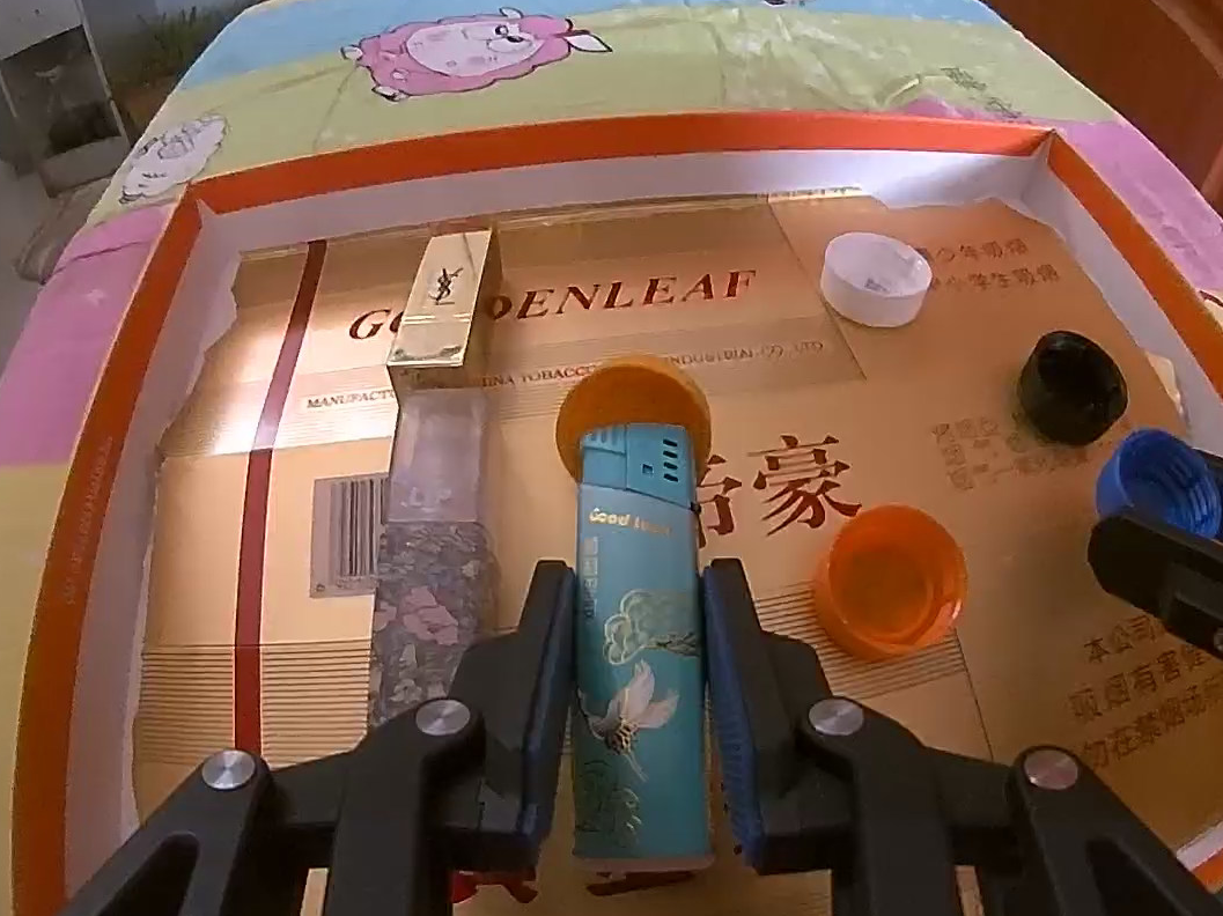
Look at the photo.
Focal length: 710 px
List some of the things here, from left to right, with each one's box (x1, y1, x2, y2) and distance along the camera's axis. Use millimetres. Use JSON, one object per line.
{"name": "orange bottle cap", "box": [555, 355, 710, 481], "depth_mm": 138}
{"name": "orange bottle cap", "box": [813, 504, 967, 660], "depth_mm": 134}
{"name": "white bottle cap", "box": [819, 231, 931, 327], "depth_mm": 183}
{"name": "black bottle cap", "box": [1018, 331, 1128, 446], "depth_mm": 162}

